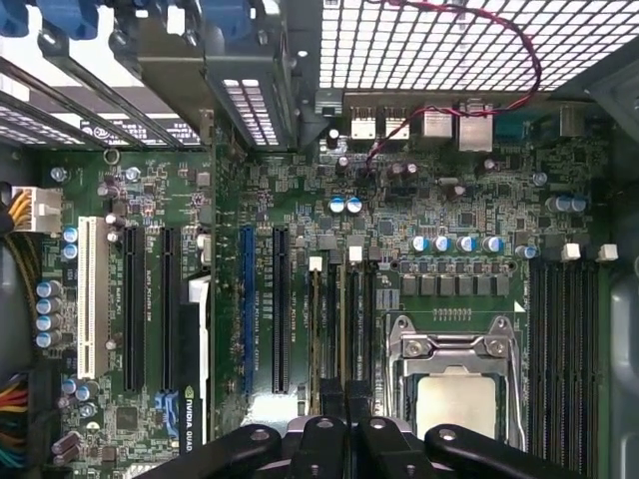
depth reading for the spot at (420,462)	3.5 inches
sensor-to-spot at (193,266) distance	8.6 inches
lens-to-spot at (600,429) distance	8.7 inches
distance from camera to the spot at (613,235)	8.7 inches
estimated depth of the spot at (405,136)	8.2 inches
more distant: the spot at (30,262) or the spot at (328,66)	the spot at (30,262)
